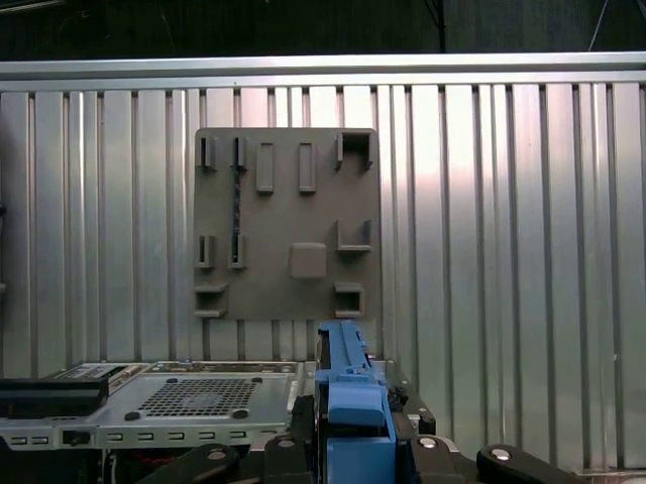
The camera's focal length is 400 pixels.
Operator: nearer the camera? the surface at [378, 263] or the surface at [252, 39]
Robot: The surface at [378, 263].
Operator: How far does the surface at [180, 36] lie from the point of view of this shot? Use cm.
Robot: Roughly 125.0 cm.
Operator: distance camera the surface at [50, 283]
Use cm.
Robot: Roughly 45.1 cm.
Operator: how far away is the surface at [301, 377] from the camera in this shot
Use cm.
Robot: Roughly 39.7 cm.
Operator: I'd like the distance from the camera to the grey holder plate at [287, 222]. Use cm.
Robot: Roughly 44.6 cm.
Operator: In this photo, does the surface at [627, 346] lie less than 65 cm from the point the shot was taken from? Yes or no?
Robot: Yes.
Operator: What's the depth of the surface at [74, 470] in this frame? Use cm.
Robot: Roughly 43.0 cm.
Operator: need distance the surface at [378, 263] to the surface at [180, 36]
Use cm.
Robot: Roughly 116.9 cm.
